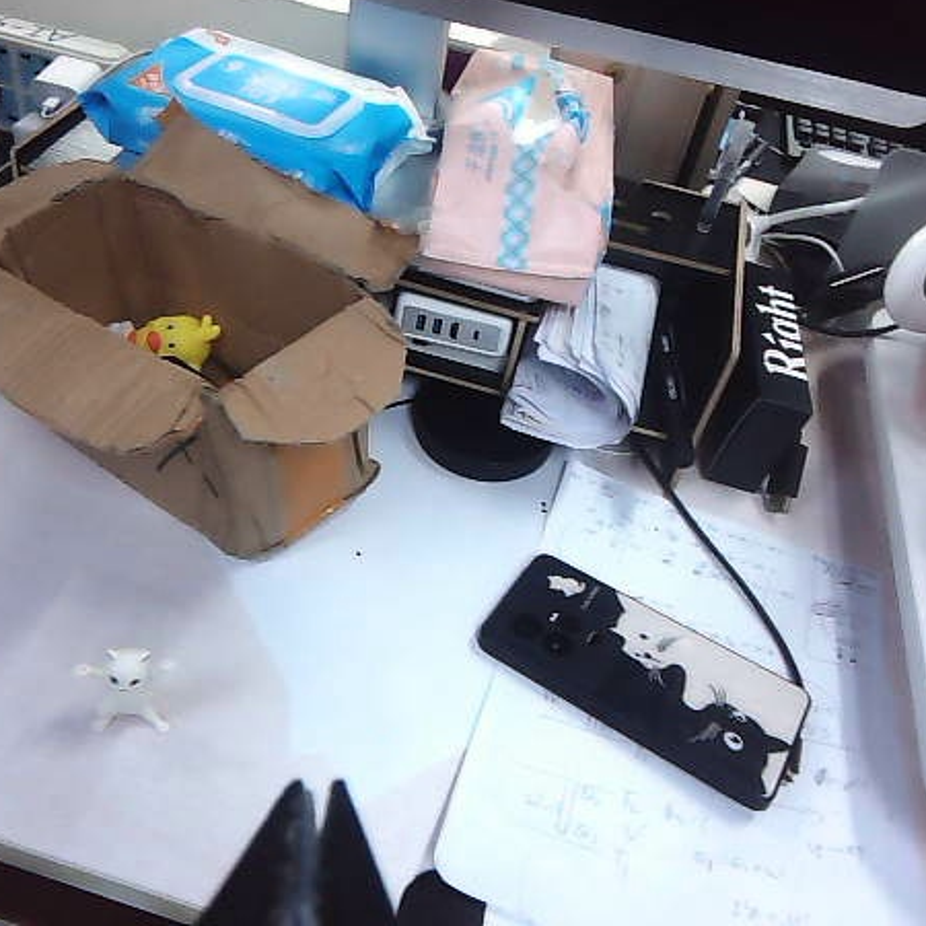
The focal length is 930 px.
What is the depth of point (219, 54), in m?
0.652
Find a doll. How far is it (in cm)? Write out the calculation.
Pixel: (173, 338)
Endpoints: (151, 320), (210, 347)
Apparent span = sqrt((210 - 151)**2 + (347 - 320)**2) = 65 px
Physical span ~ 4.3 cm
Distance = focal length * physical span / apparent span = 930 * 4.3 / 65 = 61.5 cm
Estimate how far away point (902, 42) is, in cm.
49.4
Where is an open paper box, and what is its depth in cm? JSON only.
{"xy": [70, 371], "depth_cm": 45.5}
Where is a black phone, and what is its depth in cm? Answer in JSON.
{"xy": [649, 680], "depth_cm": 50.6}
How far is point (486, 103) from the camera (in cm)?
60.0
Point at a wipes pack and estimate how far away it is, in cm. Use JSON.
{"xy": [266, 101], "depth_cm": 61.3}
